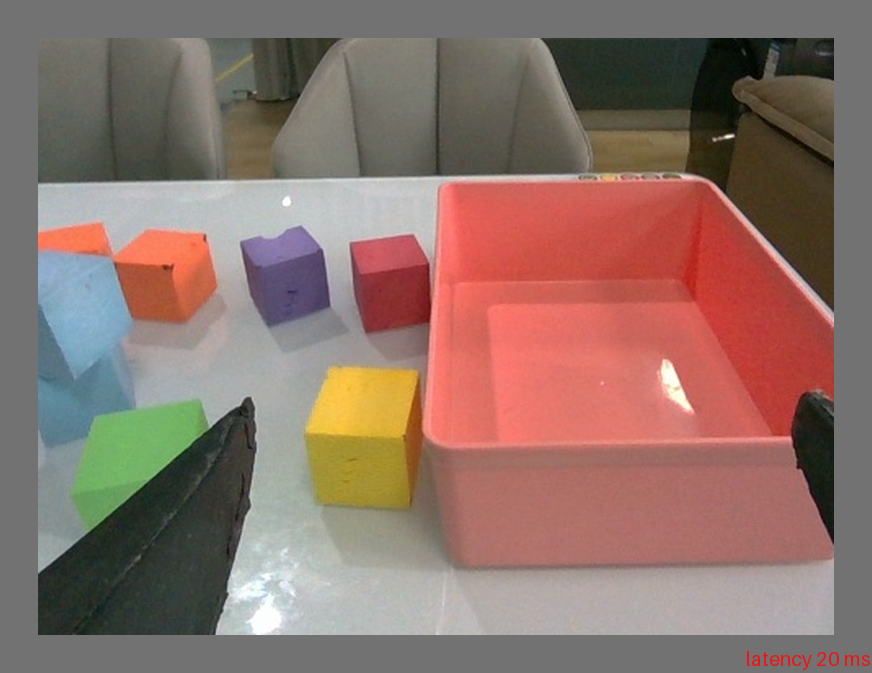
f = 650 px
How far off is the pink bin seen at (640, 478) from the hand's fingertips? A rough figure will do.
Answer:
approx. 25 centimeters
